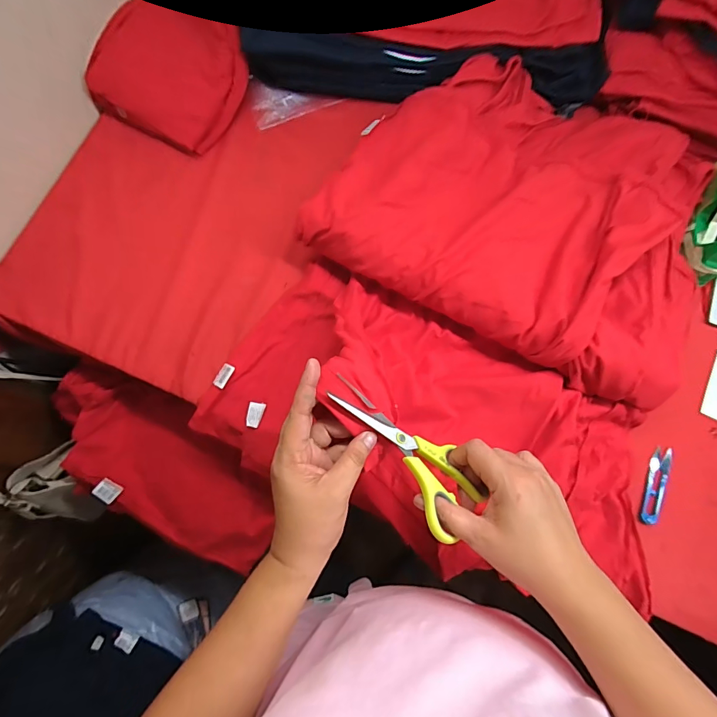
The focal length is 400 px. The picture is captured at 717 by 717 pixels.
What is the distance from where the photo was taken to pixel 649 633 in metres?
0.299

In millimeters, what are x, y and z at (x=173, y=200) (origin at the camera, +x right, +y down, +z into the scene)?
(-292, -250, 628)

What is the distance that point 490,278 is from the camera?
0.494m

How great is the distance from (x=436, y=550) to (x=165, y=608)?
0.621m

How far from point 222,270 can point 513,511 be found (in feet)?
1.662

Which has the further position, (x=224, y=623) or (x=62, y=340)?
(x=62, y=340)

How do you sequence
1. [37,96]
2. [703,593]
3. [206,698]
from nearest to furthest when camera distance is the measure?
[206,698]
[703,593]
[37,96]

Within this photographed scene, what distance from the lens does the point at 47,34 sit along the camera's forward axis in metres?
0.558

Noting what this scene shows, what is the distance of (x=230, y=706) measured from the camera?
28.7 cm

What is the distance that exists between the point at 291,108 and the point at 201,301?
358mm

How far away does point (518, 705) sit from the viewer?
9.77 inches

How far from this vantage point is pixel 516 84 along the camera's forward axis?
59.9 centimetres

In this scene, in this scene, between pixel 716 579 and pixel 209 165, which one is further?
pixel 209 165

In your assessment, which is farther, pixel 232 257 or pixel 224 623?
pixel 232 257

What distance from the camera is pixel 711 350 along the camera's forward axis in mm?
568

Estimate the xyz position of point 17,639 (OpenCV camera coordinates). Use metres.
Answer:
(-0.571, 0.472, 0.668)

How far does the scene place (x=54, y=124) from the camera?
0.599m

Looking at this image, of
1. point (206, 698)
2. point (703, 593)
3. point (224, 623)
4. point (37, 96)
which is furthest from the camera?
point (37, 96)

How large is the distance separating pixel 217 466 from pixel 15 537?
40.8 cm

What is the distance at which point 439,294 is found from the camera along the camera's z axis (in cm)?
50.7

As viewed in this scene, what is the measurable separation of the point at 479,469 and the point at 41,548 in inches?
36.57

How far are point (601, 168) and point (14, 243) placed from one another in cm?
87.2

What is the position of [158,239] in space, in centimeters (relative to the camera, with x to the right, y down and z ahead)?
(-30.8, -18.3, 61.3)
